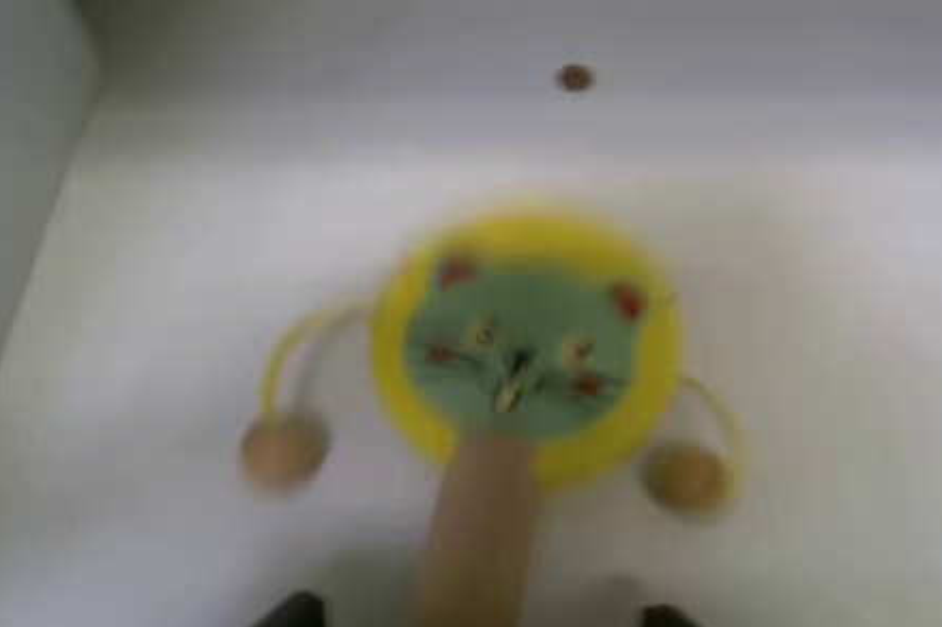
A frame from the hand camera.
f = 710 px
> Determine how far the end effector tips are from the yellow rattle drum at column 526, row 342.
1.9 in, roughly.
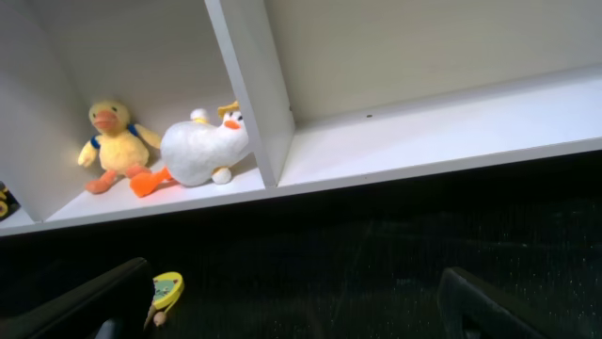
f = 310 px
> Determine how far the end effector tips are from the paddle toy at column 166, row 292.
11.5 in, roughly.
